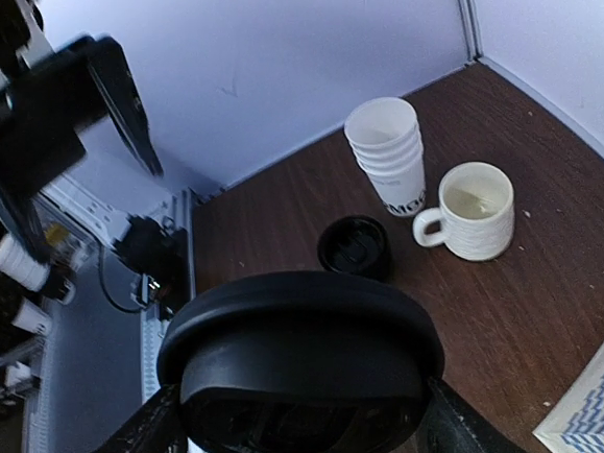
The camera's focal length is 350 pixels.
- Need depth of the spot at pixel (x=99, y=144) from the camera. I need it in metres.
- That's 0.636 metres.
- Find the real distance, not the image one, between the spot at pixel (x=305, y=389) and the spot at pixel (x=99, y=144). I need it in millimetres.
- Somewhere around 732 millimetres.
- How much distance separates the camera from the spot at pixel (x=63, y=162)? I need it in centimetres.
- 18.7 centimetres from the camera.
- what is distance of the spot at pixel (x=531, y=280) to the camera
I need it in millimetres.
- I'd estimate 373 millimetres.
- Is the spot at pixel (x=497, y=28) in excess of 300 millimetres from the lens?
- yes
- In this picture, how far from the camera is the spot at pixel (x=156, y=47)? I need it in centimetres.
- The camera is 53.4 centimetres from the spot at pixel (x=156, y=47).
